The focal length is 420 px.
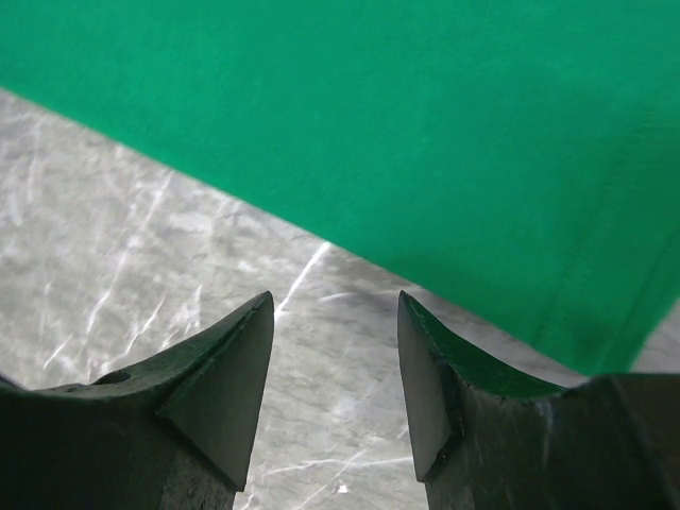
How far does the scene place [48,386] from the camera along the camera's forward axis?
283mm

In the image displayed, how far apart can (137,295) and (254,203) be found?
3.86 inches

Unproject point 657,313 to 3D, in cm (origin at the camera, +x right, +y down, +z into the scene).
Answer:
(9.5, 1.9, 12.8)

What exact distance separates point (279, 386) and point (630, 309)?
0.150 meters

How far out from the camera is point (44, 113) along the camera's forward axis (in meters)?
0.206

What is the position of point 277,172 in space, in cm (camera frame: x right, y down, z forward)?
(-2.8, -3.2, 16.5)

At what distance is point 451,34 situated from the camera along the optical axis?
0.128 m

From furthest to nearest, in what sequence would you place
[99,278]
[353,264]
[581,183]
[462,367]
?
[99,278]
[353,264]
[581,183]
[462,367]

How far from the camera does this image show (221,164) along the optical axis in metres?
0.173

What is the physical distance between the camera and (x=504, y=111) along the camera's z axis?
0.421ft

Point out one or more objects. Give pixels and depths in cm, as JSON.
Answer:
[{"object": "green t-shirt", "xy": [426, 128], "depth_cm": 13.9}]

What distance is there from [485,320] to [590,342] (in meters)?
0.035

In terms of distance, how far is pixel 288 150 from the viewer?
16.0cm

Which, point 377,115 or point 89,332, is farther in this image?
point 89,332

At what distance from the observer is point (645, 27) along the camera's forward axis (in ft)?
0.359

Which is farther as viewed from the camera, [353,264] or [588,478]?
[353,264]

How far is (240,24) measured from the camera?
15.2cm

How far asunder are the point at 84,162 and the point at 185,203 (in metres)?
0.064
